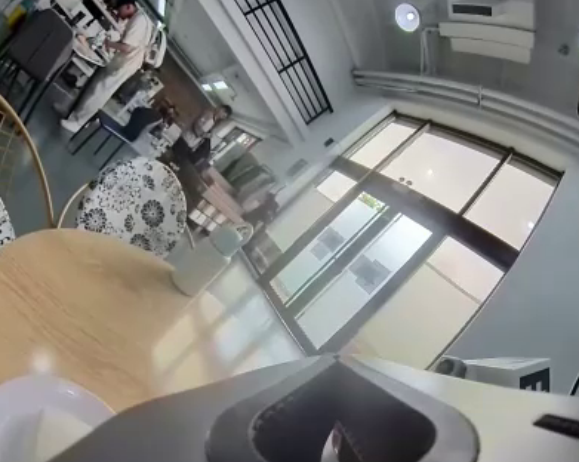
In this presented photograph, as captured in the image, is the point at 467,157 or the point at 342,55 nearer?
the point at 467,157

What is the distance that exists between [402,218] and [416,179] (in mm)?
736

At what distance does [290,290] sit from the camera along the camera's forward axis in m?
3.194

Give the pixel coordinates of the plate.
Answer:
(25, 439)

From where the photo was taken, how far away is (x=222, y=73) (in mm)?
4352

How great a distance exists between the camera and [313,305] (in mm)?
2901

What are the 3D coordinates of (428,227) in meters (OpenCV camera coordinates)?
(1.800, -0.070, 2.554)

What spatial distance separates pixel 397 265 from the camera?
2.548m

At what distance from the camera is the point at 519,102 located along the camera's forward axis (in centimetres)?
189.9

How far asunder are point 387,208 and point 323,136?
198.8cm

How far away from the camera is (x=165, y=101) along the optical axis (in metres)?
4.990

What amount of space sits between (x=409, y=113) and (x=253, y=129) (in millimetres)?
3438

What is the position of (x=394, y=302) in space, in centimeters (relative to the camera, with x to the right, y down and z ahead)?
(121.9, 85.2, 234.9)

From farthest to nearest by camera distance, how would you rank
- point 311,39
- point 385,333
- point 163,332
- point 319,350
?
point 311,39 > point 319,350 > point 385,333 > point 163,332

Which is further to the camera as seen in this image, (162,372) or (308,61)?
(308,61)

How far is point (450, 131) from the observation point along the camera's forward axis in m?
3.135

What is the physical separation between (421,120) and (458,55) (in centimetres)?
139.9

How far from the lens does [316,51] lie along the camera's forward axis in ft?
12.414
